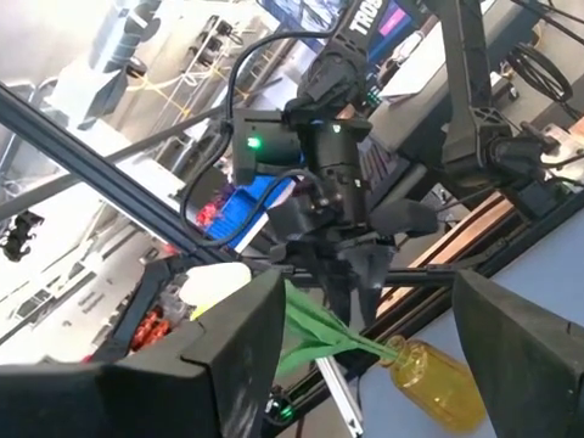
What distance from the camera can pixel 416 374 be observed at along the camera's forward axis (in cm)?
37.2

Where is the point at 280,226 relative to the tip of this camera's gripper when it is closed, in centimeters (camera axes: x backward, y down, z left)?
(-26.5, -1.2, 3.2)

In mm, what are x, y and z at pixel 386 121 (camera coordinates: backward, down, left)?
(-1031, -263, -254)

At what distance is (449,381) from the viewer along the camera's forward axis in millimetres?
372

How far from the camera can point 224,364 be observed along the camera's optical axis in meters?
0.06

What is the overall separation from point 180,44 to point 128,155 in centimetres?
147.3

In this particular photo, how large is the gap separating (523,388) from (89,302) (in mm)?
5124

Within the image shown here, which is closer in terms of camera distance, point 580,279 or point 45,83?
point 580,279

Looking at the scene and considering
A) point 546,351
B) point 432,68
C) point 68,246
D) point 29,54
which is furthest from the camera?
point 68,246

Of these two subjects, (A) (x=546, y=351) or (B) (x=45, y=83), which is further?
(B) (x=45, y=83)

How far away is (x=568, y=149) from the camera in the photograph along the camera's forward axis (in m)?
0.49

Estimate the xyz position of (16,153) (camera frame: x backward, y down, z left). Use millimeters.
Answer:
(-4007, -620, 2611)

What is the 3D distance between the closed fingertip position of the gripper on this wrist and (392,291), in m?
0.62

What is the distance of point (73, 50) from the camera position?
12.280 feet

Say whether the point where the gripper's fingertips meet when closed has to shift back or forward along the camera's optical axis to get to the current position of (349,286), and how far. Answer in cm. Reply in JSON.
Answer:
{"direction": "forward", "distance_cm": 27.3}

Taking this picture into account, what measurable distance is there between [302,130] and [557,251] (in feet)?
1.09

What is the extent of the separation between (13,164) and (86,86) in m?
1.12

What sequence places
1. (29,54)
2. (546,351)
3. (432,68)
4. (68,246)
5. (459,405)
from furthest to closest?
(68,246) > (29,54) > (432,68) > (459,405) > (546,351)

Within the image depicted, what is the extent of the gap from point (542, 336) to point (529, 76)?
4.661 feet

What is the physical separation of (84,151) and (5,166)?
13.775ft

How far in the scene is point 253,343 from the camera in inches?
3.03

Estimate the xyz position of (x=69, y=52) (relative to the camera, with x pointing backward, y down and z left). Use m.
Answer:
(-3.743, -1.497, 1.987)

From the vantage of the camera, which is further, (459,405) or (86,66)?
(86,66)

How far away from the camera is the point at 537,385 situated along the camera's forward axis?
0.06 meters

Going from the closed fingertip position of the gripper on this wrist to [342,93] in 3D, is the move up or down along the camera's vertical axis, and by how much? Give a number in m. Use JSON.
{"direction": "up", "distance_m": 0.142}

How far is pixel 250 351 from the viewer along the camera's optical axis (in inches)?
2.94

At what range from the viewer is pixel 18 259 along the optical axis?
440.1 cm
